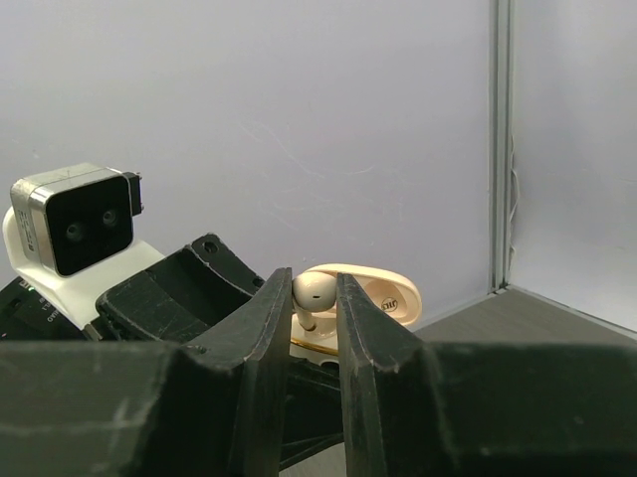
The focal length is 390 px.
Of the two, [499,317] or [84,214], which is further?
[499,317]

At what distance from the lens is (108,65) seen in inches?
18.47

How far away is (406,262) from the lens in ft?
2.454

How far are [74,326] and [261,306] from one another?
0.531 ft

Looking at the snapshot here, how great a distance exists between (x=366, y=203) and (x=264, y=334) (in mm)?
601

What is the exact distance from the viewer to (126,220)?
194 millimetres

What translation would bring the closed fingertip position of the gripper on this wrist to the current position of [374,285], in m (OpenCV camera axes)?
(0.025, 0.001, 0.007)

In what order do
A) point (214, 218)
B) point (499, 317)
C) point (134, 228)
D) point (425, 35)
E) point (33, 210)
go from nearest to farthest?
point (33, 210) → point (134, 228) → point (214, 218) → point (425, 35) → point (499, 317)

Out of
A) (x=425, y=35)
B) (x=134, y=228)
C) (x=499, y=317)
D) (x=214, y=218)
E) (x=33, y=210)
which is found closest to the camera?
(x=33, y=210)

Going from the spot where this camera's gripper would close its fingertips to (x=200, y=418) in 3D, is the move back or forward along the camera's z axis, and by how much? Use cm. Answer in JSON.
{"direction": "back", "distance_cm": 10.4}

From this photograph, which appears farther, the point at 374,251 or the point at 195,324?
the point at 374,251

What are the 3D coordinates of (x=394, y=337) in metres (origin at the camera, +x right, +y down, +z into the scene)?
(0.016, 0.022, 0.085)

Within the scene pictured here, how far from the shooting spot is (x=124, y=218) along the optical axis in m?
0.192

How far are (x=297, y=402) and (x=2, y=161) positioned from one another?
0.494m

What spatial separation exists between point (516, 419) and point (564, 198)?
2.587 feet

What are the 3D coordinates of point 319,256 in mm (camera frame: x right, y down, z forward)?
(0, 32, 663)

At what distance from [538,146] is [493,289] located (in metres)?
0.322

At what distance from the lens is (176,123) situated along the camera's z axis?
0.518 m

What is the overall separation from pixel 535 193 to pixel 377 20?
43.5 cm

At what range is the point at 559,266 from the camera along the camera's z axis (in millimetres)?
734

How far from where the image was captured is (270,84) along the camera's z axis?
556mm

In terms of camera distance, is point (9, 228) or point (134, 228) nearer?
point (9, 228)

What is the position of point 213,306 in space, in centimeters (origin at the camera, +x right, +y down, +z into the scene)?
(-5.3, 3.4, 19.4)

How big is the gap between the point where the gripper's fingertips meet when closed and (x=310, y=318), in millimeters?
15

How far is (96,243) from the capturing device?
0.597 feet

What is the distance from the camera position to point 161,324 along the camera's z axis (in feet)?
0.529

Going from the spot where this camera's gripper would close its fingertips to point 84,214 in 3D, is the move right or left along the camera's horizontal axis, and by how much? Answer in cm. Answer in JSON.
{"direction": "left", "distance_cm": 10.3}
